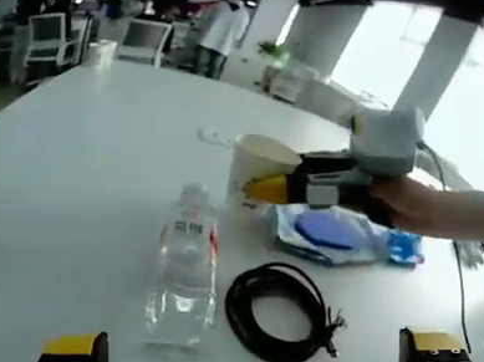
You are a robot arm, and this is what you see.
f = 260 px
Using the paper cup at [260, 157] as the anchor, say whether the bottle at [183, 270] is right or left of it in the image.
Left
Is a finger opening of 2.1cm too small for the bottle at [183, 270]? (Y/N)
Y
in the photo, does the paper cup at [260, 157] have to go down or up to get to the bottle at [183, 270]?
Down
